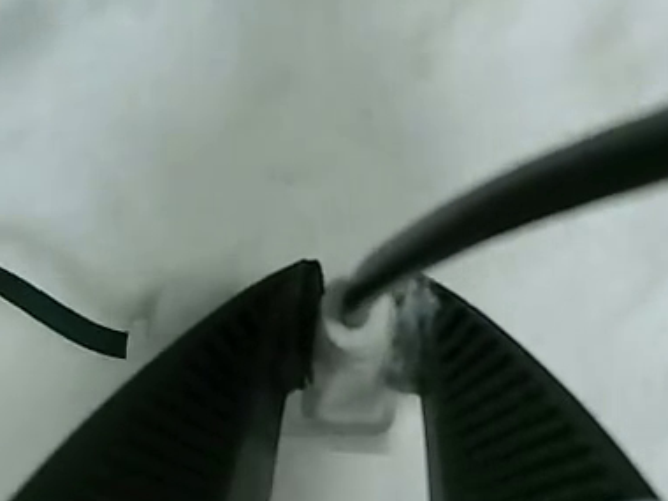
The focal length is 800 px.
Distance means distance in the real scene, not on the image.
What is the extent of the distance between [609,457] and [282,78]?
0.102 m

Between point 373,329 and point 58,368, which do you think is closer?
point 373,329

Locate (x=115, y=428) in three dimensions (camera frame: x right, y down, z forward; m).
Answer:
(-0.026, 0.021, 0.098)

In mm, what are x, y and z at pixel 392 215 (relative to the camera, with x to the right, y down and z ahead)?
(12, -7, 157)

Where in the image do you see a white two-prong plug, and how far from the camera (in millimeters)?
(352, 371), 124 millimeters

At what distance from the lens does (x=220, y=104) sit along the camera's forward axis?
16.7 cm

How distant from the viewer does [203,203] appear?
6.60 inches

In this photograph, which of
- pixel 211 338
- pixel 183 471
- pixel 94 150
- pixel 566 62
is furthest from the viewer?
pixel 94 150

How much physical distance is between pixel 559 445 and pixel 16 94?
5.55 inches

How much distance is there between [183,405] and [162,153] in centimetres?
8.0

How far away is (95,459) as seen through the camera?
0.305 ft

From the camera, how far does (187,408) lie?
0.337 feet

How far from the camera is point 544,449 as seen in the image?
9.5 cm

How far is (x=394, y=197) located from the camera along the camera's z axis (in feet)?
0.516

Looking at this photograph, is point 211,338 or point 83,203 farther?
point 83,203

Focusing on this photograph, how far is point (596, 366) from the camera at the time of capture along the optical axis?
0.485ft

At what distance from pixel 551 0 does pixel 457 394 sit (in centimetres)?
8.4

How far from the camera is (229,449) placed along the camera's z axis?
9.6 cm
